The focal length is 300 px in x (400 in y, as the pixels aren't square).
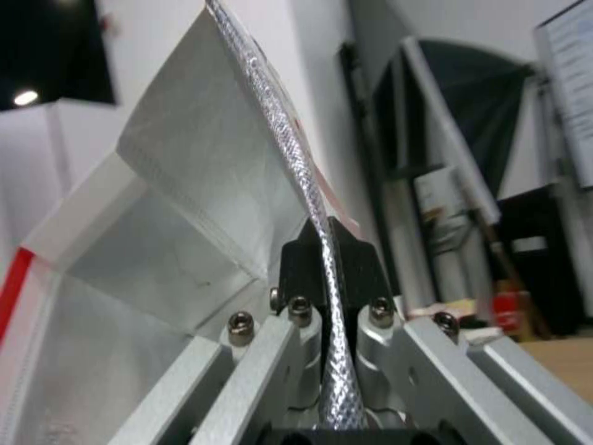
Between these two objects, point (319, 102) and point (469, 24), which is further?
point (469, 24)

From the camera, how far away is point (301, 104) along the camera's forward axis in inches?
40.38

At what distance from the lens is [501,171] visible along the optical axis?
115.0 centimetres

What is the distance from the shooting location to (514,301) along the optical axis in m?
2.219

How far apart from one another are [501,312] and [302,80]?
2.086 metres

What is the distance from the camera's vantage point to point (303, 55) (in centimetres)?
103.8

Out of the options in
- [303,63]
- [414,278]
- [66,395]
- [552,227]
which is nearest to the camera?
[66,395]

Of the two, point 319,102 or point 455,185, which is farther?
point 455,185

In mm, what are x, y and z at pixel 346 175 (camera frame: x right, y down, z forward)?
(176, -129, 1081)

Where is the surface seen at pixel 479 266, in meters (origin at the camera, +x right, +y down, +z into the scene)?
(1.366, 0.242, 2.250)

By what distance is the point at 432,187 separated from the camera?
2.462 metres

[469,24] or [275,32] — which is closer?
[275,32]

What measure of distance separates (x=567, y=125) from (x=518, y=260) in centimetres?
80.4

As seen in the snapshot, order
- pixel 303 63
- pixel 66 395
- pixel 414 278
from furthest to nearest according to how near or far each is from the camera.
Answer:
pixel 414 278
pixel 303 63
pixel 66 395

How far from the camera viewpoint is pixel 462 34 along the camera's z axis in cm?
236.4

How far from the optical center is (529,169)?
7.203ft

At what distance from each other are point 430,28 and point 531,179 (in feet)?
3.923

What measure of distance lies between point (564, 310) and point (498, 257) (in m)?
0.493

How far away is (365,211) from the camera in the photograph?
1122mm

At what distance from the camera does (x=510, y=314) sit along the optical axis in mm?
2166

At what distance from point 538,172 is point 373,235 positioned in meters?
1.810

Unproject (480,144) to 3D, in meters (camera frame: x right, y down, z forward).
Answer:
(0.717, -0.233, 1.172)

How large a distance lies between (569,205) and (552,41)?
0.884 meters
